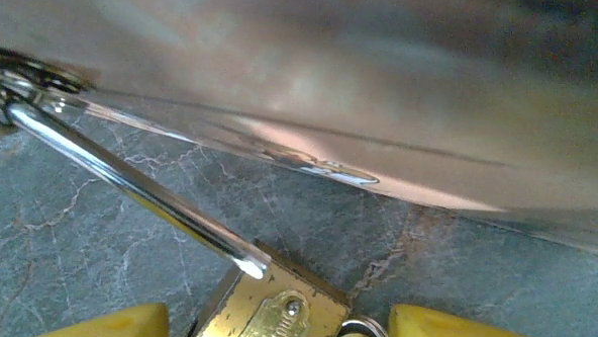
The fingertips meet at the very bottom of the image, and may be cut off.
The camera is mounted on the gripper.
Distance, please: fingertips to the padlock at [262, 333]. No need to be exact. approx 1 cm
